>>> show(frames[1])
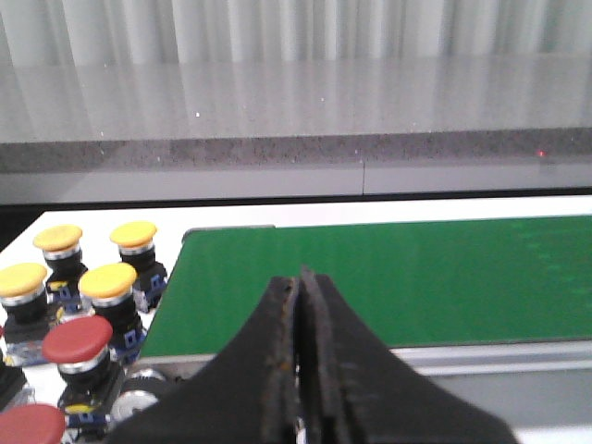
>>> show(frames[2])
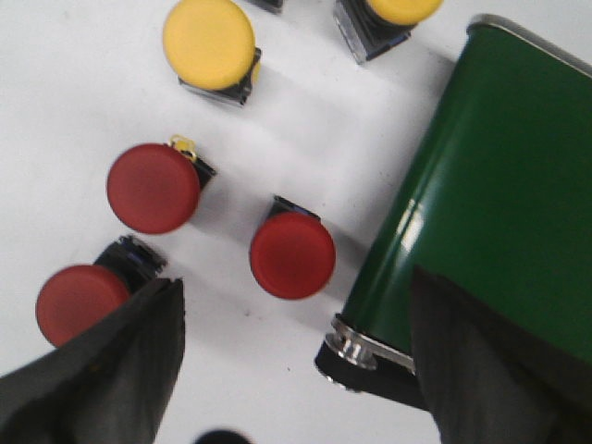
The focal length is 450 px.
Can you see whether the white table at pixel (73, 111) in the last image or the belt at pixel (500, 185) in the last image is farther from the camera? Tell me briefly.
The white table is the more distant one.
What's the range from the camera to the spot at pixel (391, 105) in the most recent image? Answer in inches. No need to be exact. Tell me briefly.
Roughly 11 inches from the viewpoint.
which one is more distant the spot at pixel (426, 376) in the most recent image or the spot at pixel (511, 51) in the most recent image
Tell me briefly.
The spot at pixel (511, 51) in the most recent image sits farther back.
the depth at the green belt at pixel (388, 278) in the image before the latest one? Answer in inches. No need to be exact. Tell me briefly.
That's 13 inches.
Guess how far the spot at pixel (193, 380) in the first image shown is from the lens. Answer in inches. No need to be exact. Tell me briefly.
3 inches, roughly.
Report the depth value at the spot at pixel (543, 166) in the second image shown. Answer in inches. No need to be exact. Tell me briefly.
The depth is 8 inches.
